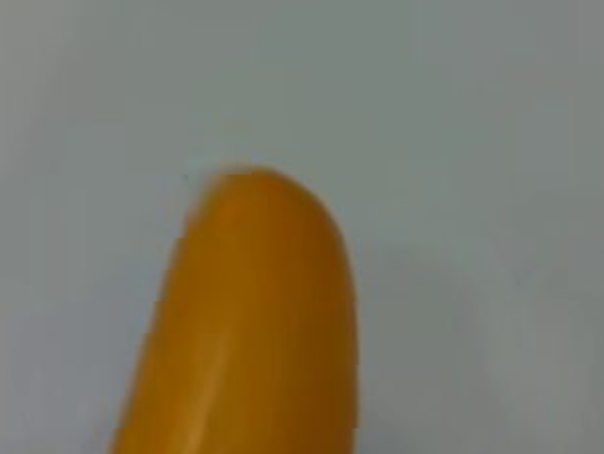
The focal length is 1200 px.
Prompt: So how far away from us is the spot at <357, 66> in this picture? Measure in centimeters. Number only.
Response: 40.2

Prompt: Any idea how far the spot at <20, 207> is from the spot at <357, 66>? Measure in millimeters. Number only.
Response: 121

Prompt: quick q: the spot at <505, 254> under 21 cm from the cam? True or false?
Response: false

